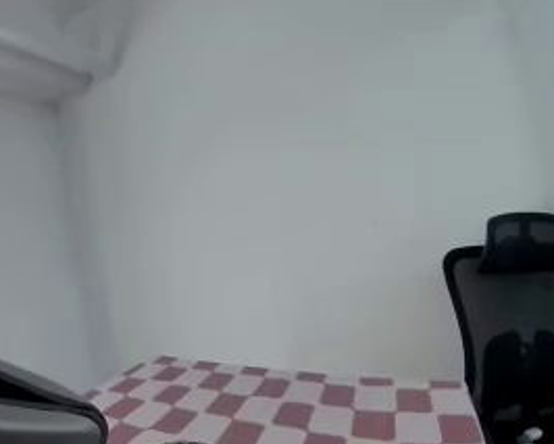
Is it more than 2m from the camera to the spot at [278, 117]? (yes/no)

no

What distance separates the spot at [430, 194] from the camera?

1.14m

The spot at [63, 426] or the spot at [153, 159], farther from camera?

the spot at [153, 159]

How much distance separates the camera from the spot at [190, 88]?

1.33m

